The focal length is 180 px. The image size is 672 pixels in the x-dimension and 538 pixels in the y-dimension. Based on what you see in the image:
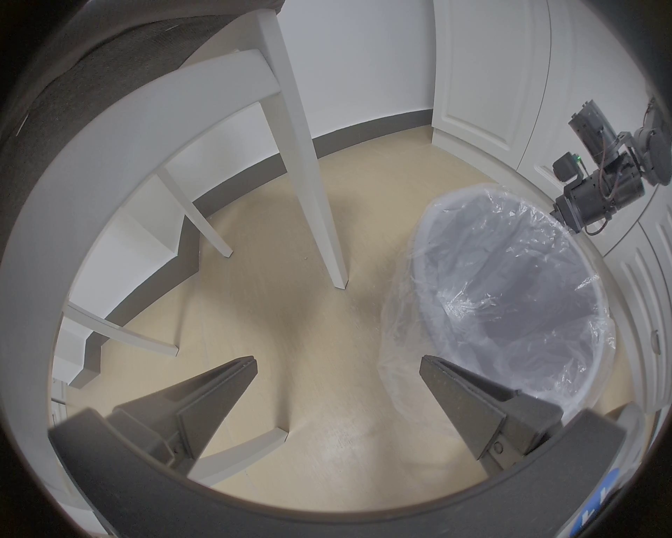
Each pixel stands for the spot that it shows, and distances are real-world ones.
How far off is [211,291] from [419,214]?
0.626 metres

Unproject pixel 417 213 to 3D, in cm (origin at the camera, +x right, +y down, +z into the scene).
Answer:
(22.9, -15.8, 47.1)

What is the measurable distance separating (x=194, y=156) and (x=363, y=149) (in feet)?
2.203

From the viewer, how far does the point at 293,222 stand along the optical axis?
52.9 centimetres

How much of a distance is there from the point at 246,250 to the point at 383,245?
38.8cm

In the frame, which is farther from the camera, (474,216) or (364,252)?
(364,252)

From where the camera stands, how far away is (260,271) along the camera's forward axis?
45.7cm

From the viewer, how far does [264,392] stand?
30.5 cm

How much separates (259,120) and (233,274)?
0.539 meters

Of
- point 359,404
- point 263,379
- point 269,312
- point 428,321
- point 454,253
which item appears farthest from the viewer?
point 269,312

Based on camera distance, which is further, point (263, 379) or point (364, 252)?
point (364, 252)

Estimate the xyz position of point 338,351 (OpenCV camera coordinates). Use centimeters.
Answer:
(0.5, 15.6, 32.8)

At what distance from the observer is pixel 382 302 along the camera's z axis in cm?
36.2

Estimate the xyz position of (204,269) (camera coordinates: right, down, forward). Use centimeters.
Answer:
(-41.8, 0.1, 50.1)

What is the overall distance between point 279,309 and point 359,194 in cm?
41.0

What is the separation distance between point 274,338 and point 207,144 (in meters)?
0.666

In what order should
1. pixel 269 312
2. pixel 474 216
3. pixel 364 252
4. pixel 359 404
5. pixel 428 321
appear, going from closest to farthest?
pixel 428 321 < pixel 474 216 < pixel 359 404 < pixel 269 312 < pixel 364 252

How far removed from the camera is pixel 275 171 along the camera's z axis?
26.50 inches

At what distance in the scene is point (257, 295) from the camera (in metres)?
0.421

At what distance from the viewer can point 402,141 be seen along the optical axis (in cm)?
70.6

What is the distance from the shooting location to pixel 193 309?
17.01 inches

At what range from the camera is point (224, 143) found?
0.499 metres

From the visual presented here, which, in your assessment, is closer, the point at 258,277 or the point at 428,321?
the point at 428,321
